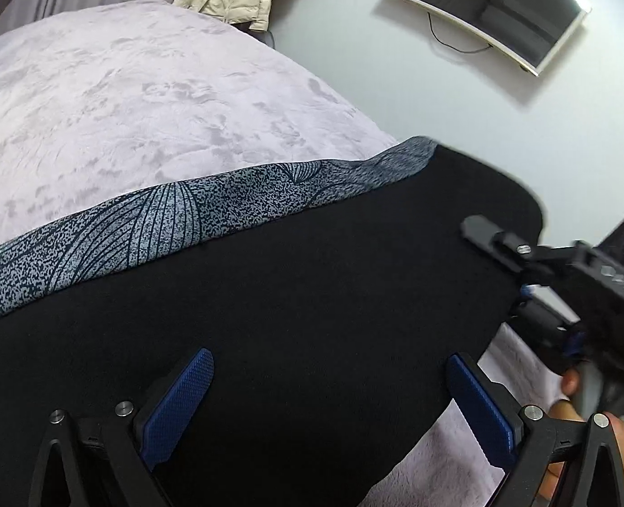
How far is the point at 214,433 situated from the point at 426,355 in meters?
0.086

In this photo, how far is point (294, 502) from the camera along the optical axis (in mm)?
68

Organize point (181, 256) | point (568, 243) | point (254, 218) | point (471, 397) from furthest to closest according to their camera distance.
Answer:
point (568, 243) → point (254, 218) → point (181, 256) → point (471, 397)

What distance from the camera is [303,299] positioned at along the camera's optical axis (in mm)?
117

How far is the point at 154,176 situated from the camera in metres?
0.133

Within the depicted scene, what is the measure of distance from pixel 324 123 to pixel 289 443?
0.933ft

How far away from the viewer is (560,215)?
66.0 centimetres

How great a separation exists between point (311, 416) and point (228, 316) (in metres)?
0.051

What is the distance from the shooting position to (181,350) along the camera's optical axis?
0.313 ft

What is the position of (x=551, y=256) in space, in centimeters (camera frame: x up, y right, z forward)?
(0.1, 11.6, 9.9)

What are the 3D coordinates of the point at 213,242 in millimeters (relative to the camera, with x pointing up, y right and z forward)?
(6, -47, 127)

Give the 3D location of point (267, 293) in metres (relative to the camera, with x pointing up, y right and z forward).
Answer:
(-0.017, -0.019, 0.117)

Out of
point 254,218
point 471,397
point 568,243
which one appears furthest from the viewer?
point 568,243

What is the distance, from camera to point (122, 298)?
0.098 meters

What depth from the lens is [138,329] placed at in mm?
94

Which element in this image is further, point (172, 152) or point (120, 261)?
point (172, 152)

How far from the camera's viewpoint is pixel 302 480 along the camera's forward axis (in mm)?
73

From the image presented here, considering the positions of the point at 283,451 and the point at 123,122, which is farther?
the point at 123,122

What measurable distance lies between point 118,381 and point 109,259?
5.3 cm

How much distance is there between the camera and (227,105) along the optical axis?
0.699 ft

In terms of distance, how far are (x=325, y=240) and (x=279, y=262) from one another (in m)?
0.026

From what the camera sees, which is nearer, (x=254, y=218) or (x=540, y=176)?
(x=254, y=218)

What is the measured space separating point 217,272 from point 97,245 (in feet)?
0.197
